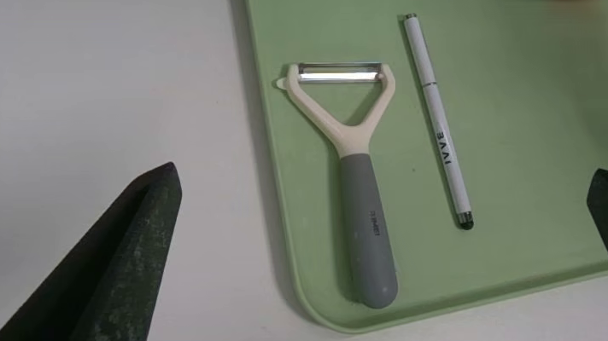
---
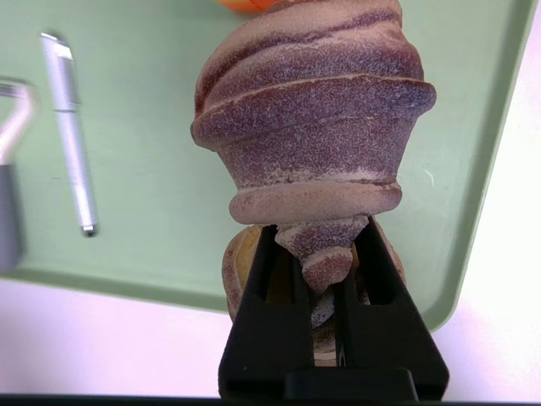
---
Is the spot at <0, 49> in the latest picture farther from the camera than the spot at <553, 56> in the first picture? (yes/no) no
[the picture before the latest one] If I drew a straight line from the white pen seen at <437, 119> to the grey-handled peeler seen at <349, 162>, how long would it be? around 7.0 cm
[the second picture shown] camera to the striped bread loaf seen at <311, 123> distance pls around 7.8 cm
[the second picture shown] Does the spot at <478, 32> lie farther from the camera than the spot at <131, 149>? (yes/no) no
